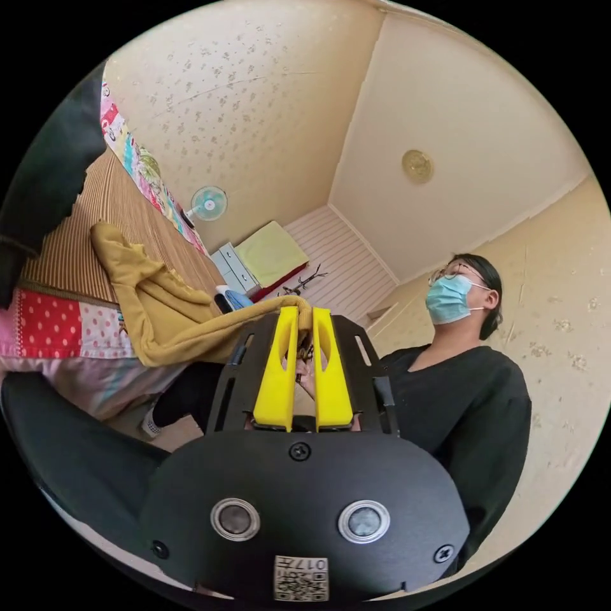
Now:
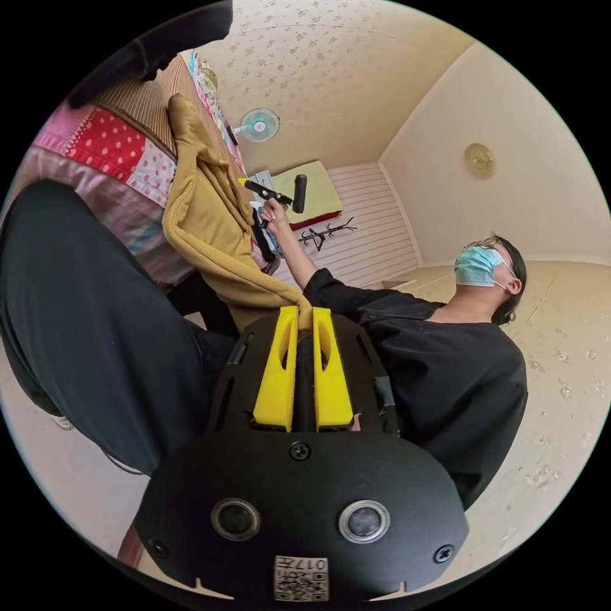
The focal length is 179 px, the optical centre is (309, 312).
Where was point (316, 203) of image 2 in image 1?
[282, 261]
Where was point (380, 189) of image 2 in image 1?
[337, 228]
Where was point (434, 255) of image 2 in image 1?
[406, 271]
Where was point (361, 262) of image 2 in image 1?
[341, 303]
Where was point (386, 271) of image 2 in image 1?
[366, 303]
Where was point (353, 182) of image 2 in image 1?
[311, 230]
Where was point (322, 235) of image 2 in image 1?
[296, 289]
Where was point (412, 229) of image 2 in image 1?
[378, 255]
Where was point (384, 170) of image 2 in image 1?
[335, 209]
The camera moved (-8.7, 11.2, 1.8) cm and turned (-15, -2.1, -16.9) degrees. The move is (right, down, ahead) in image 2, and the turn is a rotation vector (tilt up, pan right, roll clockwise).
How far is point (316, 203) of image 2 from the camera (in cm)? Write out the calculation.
Match in image 1: (282, 261)
Lens distortion: too large to triangulate
Estimated depth ~ 251.1 cm
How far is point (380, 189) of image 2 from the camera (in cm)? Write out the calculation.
Match in image 1: (337, 228)
Lens distortion: too large to triangulate
Estimated depth ~ 284.5 cm
